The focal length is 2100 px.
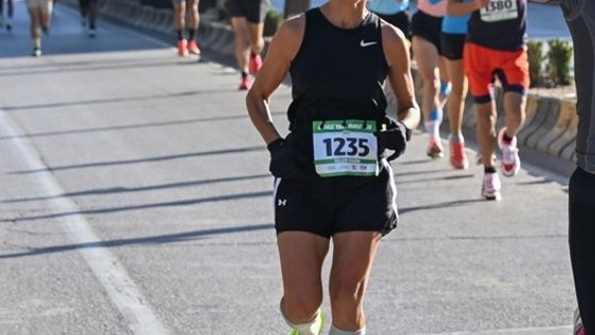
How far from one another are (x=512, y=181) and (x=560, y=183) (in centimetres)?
35

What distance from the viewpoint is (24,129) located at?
1974 cm

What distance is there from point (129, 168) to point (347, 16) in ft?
30.0

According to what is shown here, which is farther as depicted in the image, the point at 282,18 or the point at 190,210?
the point at 282,18

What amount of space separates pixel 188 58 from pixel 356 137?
2351cm

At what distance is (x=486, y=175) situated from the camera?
46.2ft

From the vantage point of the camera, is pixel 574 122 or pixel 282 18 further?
pixel 282 18

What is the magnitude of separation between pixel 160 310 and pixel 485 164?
4.57m

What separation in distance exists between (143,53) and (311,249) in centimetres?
2527

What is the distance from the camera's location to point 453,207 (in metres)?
13.7

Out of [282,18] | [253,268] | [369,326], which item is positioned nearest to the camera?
[369,326]

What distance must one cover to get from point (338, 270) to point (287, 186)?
34 centimetres

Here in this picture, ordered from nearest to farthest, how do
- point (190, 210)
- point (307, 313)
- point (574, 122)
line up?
point (307, 313) → point (190, 210) → point (574, 122)

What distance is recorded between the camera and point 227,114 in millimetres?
20967

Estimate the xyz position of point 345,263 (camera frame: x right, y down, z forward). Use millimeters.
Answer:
(164, 331, 7231)

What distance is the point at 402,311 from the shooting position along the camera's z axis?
9874 mm

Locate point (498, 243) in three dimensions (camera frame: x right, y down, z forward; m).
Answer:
(1.15, 0.44, 12.03)

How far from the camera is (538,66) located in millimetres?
19512

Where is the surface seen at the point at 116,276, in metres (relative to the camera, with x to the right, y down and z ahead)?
(-0.95, 0.57, 11.04)

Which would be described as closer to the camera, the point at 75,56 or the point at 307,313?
the point at 307,313

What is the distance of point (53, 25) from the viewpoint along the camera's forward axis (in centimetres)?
4152

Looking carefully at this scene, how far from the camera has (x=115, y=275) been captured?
436 inches

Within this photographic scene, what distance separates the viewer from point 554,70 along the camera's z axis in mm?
19433
